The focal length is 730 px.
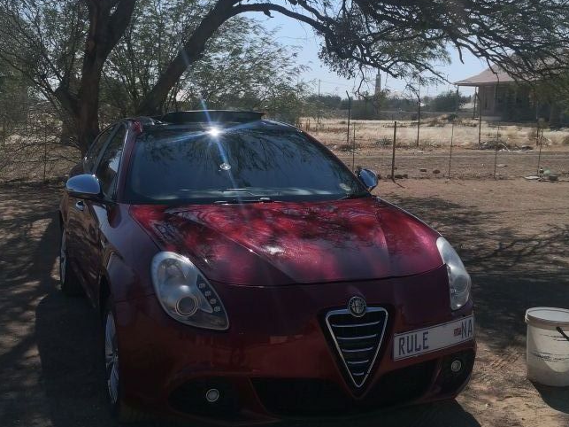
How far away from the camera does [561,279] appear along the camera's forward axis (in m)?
7.31

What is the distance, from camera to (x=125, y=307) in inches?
143

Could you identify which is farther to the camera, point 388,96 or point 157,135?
point 388,96

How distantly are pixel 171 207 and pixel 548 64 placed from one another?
8681mm

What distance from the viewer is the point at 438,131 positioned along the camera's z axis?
37350 millimetres

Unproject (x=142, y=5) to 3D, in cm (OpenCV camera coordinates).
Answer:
(-261, -380, 1332)

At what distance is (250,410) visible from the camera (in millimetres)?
3321

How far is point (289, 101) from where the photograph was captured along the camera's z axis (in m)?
14.8

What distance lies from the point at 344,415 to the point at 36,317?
10.9 feet

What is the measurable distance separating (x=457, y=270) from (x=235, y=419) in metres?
1.40

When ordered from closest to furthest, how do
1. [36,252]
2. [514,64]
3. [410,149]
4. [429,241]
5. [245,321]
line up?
[245,321] → [429,241] → [36,252] → [514,64] → [410,149]

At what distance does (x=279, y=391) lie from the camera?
3345mm

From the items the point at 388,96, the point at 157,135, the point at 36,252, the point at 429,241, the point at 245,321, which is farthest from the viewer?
the point at 388,96

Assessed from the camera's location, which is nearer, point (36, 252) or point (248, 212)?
point (248, 212)

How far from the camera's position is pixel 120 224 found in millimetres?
4225

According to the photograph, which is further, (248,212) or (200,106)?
(200,106)

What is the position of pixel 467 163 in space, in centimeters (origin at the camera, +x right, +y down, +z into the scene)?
(542, -148, 2167)

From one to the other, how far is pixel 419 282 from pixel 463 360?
46 centimetres

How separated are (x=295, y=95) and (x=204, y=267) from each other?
11.7 metres

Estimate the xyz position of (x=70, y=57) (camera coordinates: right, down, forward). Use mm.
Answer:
(-3840, -2800, 13061)

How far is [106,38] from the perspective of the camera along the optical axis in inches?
441

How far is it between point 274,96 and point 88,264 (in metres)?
10.3

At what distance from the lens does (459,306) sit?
3.71m
